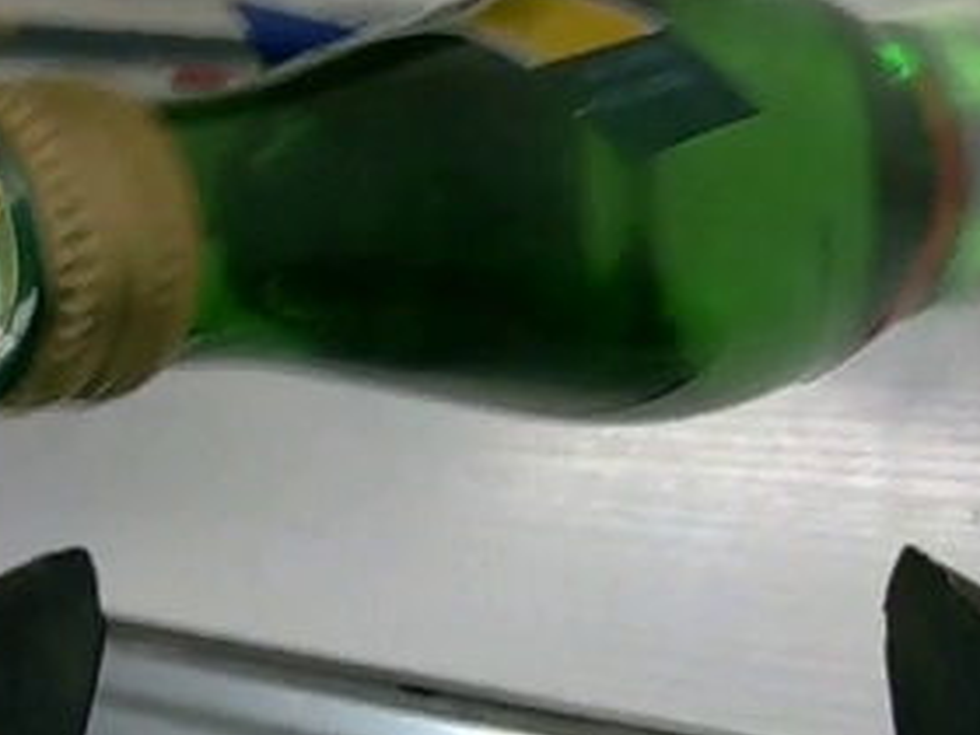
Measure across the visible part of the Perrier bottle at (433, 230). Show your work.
Real size ~ 4.0 cm
Endpoints: (396, 29), (465, 397)
Size in pixels = sqrt((465 - 396)**2 + (397 - 29)**2) = 374 px
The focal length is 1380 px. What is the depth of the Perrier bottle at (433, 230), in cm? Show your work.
Depth = focal length * real size / size in pixels = 1380 * 4.0 / 374 = 14.8 cm
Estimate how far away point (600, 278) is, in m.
0.15
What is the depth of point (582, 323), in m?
0.15
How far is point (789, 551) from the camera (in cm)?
27.8
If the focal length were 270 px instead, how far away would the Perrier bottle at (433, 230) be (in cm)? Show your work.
Depth = focal length * real size / size in pixels = 270 * 4.0 / 374 = 2.9 cm
